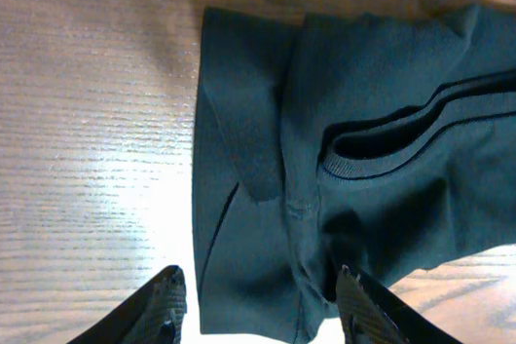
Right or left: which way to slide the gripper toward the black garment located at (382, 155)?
right
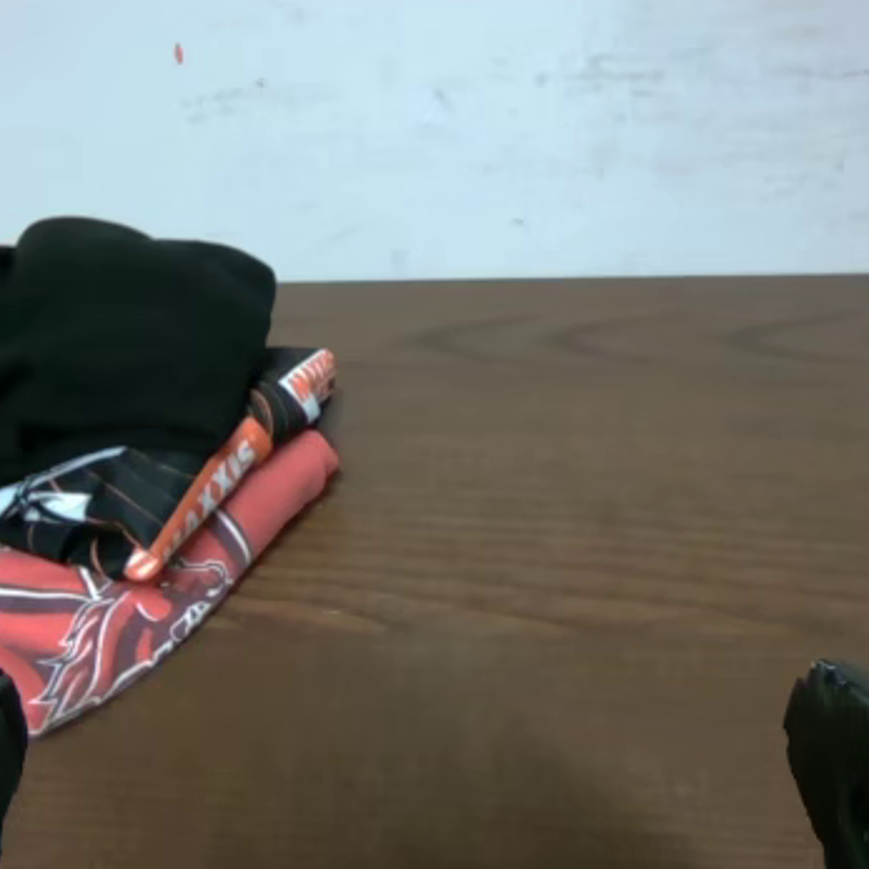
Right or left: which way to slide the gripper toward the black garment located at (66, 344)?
left
